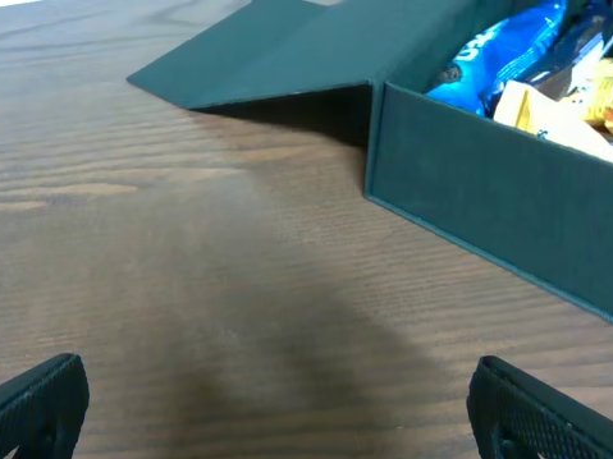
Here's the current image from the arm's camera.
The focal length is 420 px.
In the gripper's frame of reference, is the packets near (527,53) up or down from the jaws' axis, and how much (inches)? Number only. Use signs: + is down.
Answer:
-2.3
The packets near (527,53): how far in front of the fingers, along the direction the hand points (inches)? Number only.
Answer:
8.2
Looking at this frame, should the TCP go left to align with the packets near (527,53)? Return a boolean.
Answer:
false
